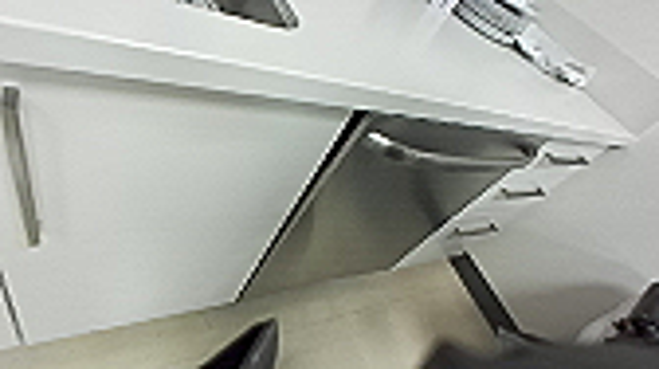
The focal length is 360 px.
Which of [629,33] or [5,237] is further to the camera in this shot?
[629,33]

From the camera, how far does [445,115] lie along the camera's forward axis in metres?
0.60

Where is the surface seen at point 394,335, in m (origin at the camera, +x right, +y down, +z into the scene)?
(0.243, 0.567, 1.335)

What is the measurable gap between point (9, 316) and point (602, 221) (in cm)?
166.1

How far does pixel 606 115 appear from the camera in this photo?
115.5 cm

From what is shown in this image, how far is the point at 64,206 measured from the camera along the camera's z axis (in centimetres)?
50.2

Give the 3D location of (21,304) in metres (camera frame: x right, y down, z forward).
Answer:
(-0.585, 0.228, 0.675)

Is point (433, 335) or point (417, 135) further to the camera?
point (433, 335)

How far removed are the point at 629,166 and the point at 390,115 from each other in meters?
1.08

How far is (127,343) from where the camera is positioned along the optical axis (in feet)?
3.06

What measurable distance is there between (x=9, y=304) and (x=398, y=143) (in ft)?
2.53

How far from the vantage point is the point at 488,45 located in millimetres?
1036

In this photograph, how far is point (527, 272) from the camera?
4.706 feet

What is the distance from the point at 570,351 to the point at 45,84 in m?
0.47

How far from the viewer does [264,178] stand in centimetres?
60.8

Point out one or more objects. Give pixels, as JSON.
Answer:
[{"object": "dishwasher", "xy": [382, 210]}]

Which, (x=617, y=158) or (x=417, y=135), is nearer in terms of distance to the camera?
(x=417, y=135)

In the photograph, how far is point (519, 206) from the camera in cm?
136.0
